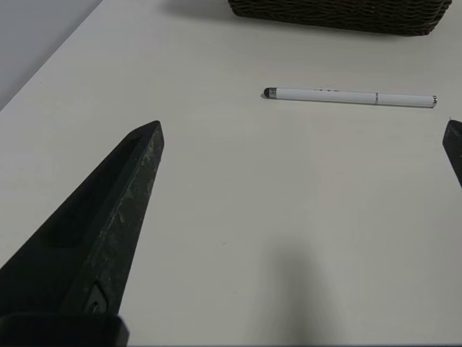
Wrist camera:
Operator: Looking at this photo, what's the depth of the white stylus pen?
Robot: Its depth is about 342 millimetres.
